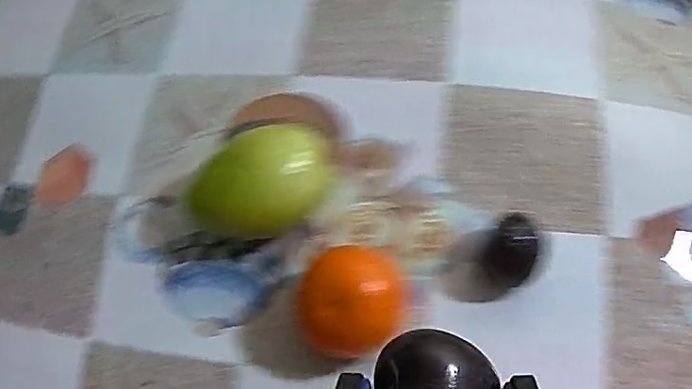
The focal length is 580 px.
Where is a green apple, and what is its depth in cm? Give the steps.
Position in the image: (265, 180)
Edge pixels: (247, 130), (269, 237)
Size in the image = sqrt((269 - 247)^2 + (237 - 130)^2) = 109 px
True size: about 3.9 cm
Depth = focal length * true size / size in the image = 580 * 3.9 / 109 = 20.8 cm
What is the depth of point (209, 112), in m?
0.24
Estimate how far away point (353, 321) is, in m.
0.18
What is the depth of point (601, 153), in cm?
23.3
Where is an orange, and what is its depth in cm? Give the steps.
Position in the image: (354, 295)
Edge pixels: (341, 357), (360, 246)
Size in the image = sqrt((360 - 341)^2 + (357 - 246)^2) = 113 px
True size: about 3.7 cm
Depth = focal length * true size / size in the image = 580 * 3.7 / 113 = 19.0 cm
